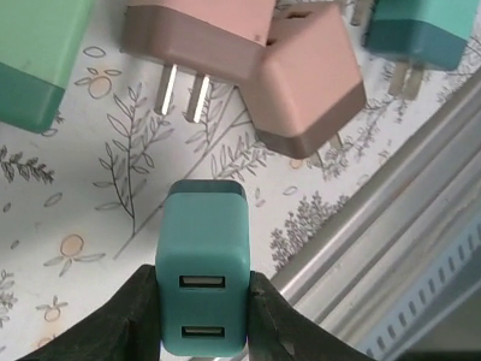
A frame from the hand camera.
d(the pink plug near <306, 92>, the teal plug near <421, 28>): 6.6 cm
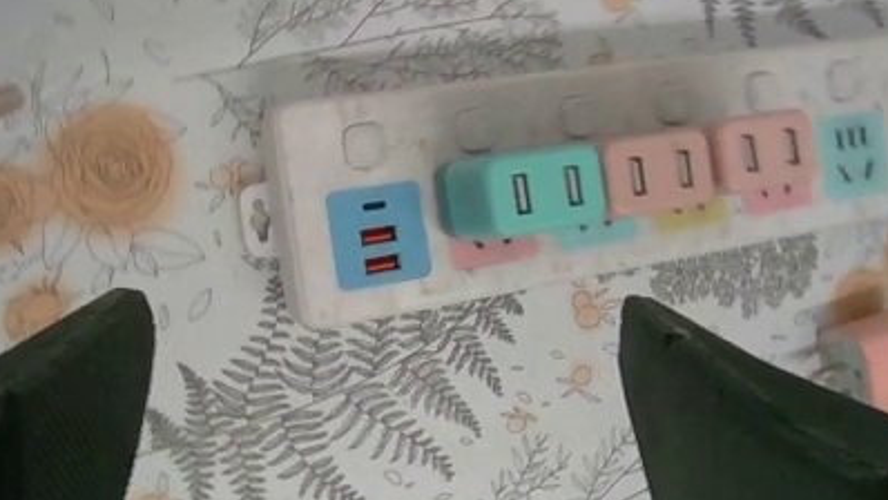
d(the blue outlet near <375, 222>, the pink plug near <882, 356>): 23.4 cm
